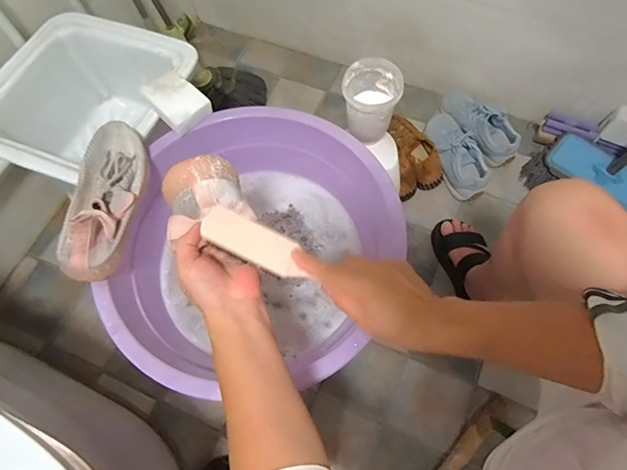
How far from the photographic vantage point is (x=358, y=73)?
642mm

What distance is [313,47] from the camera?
110.5 centimetres

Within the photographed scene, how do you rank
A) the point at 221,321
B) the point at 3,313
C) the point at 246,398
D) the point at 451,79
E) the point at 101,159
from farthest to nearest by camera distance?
the point at 451,79
the point at 3,313
the point at 101,159
the point at 221,321
the point at 246,398

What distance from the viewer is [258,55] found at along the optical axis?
3.743 ft

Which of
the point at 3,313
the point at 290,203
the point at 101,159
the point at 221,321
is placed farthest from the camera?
the point at 3,313

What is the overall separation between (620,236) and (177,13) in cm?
119.3

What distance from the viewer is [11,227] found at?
0.95 meters

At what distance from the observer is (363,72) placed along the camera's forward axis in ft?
2.10

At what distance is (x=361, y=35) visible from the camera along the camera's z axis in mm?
992

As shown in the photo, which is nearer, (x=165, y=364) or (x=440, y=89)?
(x=165, y=364)

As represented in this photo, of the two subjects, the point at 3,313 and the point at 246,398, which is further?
the point at 3,313

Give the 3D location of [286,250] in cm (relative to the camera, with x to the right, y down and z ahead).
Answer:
(-2.7, 1.5, 39.1)

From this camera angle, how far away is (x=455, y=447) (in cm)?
75.2

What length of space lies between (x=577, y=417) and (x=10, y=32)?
1.01m

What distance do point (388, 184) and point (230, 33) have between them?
2.712 feet

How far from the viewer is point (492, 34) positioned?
2.833 feet

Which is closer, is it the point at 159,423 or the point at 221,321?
the point at 221,321

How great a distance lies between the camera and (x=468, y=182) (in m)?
0.89

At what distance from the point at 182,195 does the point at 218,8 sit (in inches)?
37.54

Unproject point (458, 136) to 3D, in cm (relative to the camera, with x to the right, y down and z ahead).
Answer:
(34.9, -23.9, 94.4)

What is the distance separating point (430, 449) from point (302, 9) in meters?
1.07

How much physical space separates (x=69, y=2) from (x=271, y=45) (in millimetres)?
533

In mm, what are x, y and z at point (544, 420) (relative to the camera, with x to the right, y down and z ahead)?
(240, 192, 407)
